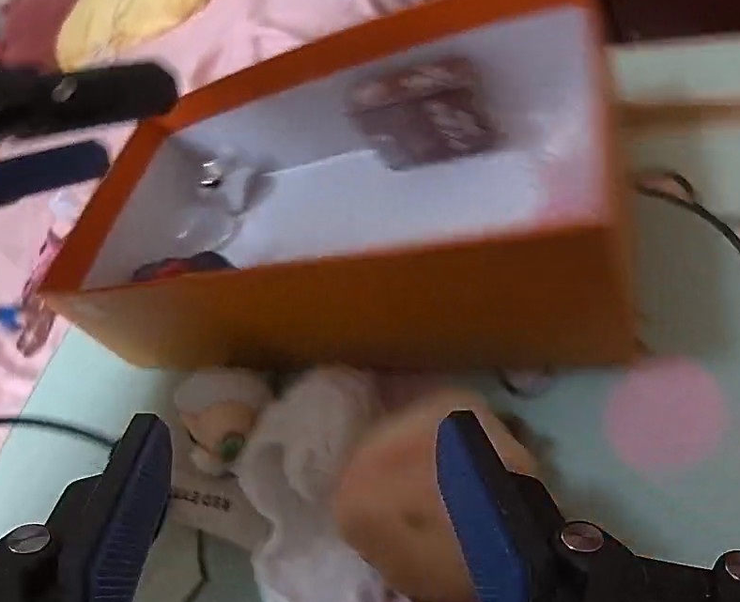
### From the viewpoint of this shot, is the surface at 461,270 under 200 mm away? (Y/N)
Y.

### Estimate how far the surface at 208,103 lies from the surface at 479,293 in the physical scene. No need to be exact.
Roughly 204 mm.

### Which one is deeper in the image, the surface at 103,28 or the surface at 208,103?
It would be the surface at 103,28.

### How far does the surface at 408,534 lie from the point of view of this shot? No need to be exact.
I'd say 146 mm.

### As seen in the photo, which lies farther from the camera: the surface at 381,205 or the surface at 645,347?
My answer is the surface at 381,205.

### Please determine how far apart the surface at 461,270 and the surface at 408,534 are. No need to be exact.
~71 mm

